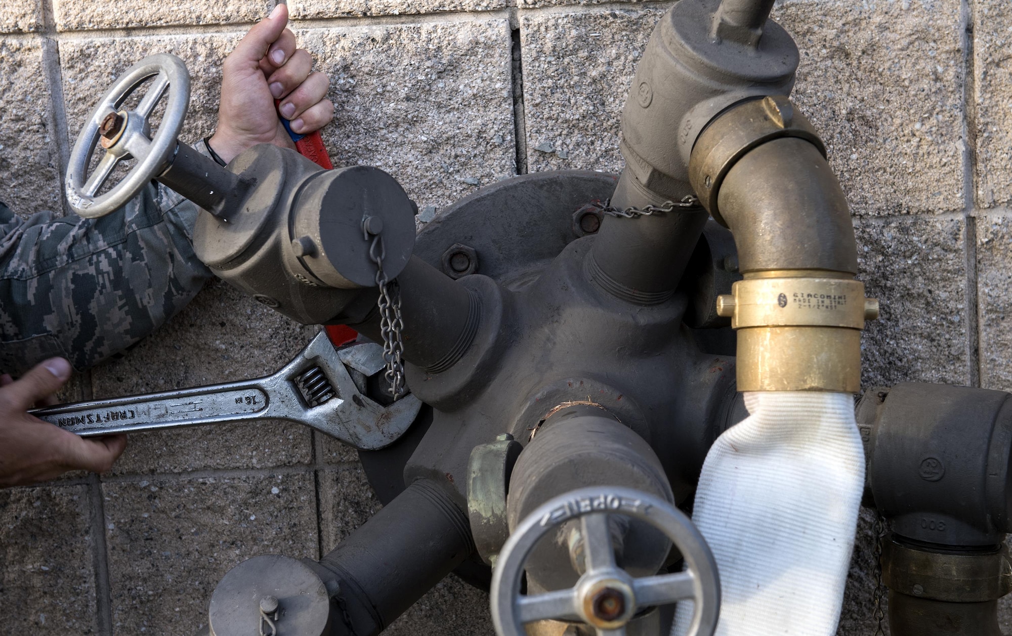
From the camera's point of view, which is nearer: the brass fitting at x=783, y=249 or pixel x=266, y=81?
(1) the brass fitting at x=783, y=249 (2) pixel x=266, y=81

(1) the brass fitting at x=783, y=249

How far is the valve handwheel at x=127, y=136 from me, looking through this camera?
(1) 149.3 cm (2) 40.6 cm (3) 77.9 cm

(3) 77.9 cm

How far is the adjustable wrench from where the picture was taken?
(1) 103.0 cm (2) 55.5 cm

(1) 103.0 cm

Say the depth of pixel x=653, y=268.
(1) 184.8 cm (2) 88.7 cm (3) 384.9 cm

(2) 88.7 cm

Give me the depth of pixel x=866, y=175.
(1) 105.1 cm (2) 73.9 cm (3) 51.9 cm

(1) 105.1 cm

